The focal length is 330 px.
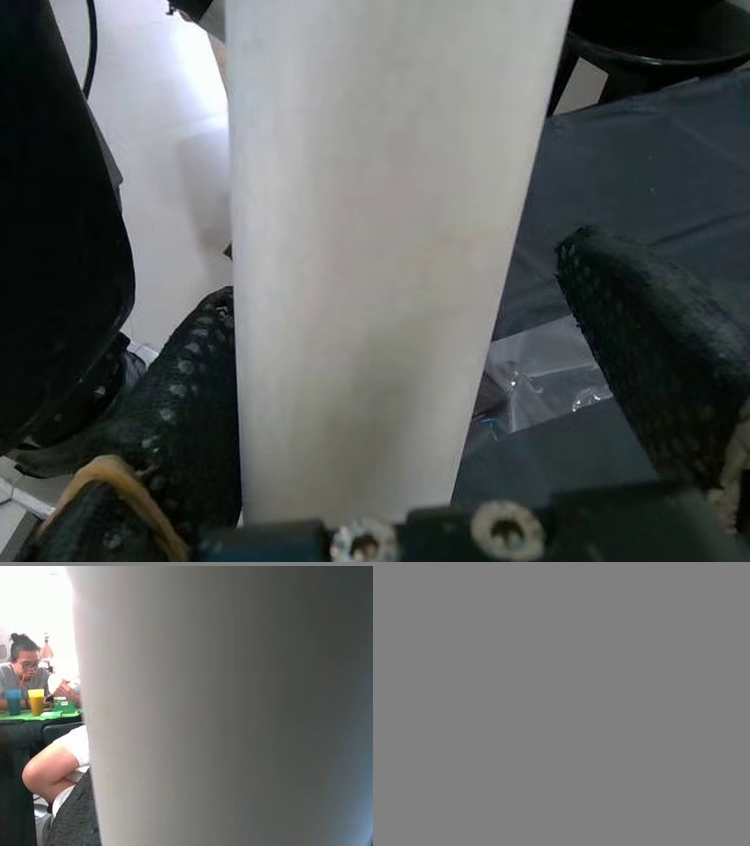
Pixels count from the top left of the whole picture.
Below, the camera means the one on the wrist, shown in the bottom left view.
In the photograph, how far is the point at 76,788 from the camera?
0.08 meters

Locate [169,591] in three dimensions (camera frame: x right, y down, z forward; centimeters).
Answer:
(-0.3, -1.7, 4.8)

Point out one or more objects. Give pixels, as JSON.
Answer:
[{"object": "table", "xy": [9, 718]}]

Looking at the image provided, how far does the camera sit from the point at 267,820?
0.190 ft

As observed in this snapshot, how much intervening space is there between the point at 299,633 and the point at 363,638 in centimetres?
1.1

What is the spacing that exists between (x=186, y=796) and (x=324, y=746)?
2.5 centimetres

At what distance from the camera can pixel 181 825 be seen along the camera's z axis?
0.196ft

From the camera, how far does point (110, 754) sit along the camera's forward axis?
0.06 m

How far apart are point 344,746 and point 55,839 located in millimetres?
62

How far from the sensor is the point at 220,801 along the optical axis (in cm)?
5.6

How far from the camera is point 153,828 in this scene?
60 mm

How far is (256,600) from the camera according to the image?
47 millimetres

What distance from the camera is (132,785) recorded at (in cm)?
6.1

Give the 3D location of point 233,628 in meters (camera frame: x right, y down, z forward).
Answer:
(0.007, -0.011, 0.048)
